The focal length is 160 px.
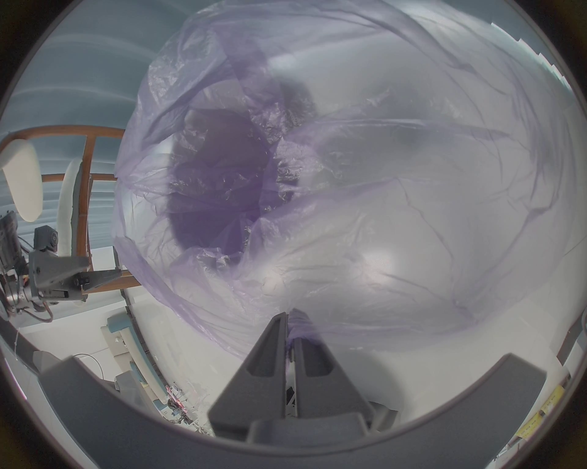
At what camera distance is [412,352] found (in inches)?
9.91
